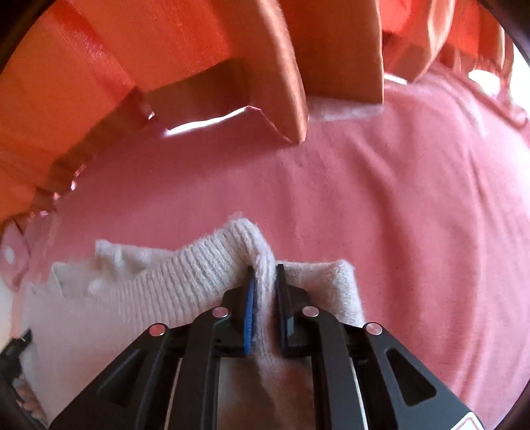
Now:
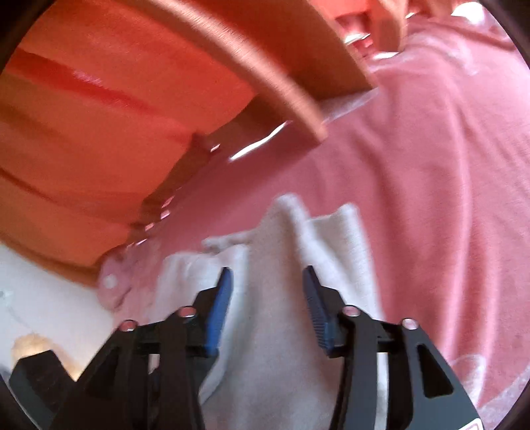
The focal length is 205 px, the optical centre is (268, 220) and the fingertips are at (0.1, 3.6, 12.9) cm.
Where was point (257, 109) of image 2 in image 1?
[223, 76]
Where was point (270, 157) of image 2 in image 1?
[217, 144]
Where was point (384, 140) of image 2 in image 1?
[393, 173]
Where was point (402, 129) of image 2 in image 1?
[419, 164]
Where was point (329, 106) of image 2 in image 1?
[315, 104]
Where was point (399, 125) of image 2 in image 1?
[416, 157]
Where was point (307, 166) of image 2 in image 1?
[273, 170]
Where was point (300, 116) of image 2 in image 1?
[292, 103]
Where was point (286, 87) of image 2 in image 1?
[289, 59]
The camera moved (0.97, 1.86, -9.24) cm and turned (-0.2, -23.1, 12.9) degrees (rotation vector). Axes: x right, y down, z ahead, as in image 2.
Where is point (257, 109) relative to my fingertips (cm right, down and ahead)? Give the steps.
In image 1: (223, 76)
Lens distortion: too large to triangulate
Depth by eye ≈ 29.0 cm
Right of the camera ≈ -1.8 cm
Down from the camera ≈ -17.6 cm
From the fingertips = (right, down, depth) − fingertips = (-1.8, -17.6, 29.0) − (0.1, 3.6, 12.9) = (-1.9, -21.2, 16.1) cm
Is that point where the fingertips would close? no
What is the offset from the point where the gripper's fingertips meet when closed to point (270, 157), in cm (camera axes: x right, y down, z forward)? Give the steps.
In image 1: (217, 144)
Lens distortion: too large to triangulate
Depth by eye ≈ 30.6 cm
Right of the camera ≈ 0.3 cm
Down from the camera ≈ -9.7 cm
From the fingertips = (right, down, depth) − fingertips = (0.3, -9.7, 30.6) − (0.1, 3.6, 12.9) = (0.2, -13.3, 17.7) cm
Is that point where the fingertips would close? no
